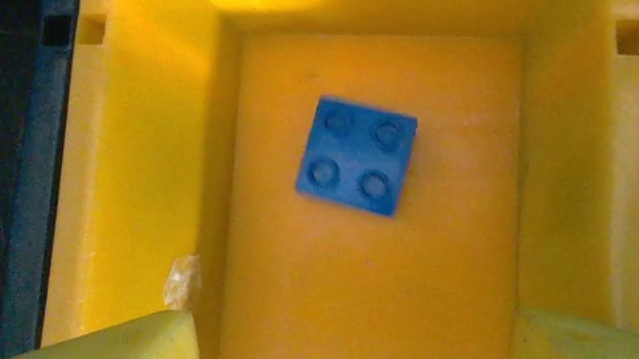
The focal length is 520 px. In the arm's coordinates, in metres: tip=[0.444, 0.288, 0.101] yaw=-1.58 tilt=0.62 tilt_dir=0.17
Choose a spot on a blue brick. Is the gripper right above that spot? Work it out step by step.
Blue brick: at (355, 156)
Where the gripper would land: (383, 284)
Offset right in the picture ≈ -0.005 m
Offset up in the picture ≈ 0.041 m
Picture right, in the arm's axes = (cos(yaw), sin(yaw)) = (cos(-1.58), sin(-1.58)) = (-0.009, -1.000)
Picture up, in the arm's axes = (-sin(yaw), cos(yaw)) = (1.000, -0.009)
Move = offset right × picture right + offset up × picture up = -0.005 × (-0.009, -1.000) + 0.041 × (1.000, -0.009) = (0.041, 0.005) m
New position = tip + move = (0.444, 0.288) + (0.041, 0.005) = (0.485, 0.293) m
Length of the move = √(0.041² + 0.005²) = 0.041 m
Lined up (within 0.02 m)? 0.041 ≥ 0.02, so no
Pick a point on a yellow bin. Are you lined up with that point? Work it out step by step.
Yellow bin: at (568, 152)
Where the gripper would land: (383, 284)
Offset right in the picture ≈ 0.049 m
Offset up in the picture ≈ 0.036 m
Picture right, in the arm's axes = (cos(yaw), sin(yaw)) = (cos(-1.58), sin(-1.58)) = (-0.009, -1.000)
Picture up, in the arm's axes = (-sin(yaw), cos(yaw)) = (1.000, -0.009)
Move = offset right × picture right + offset up × picture up = 0.049 × (-0.009, -1.000) + 0.036 × (1.000, -0.009) = (0.036, -0.049) m
New position = tip + move = (0.444, 0.288) + (0.036, -0.049) = (0.480, 0.239) m
Length of the move = √(0.036² + (-0.049)²) = 0.061 m
Lined up (within 0.02 m)? 0.061 ≥ 0.02, so no
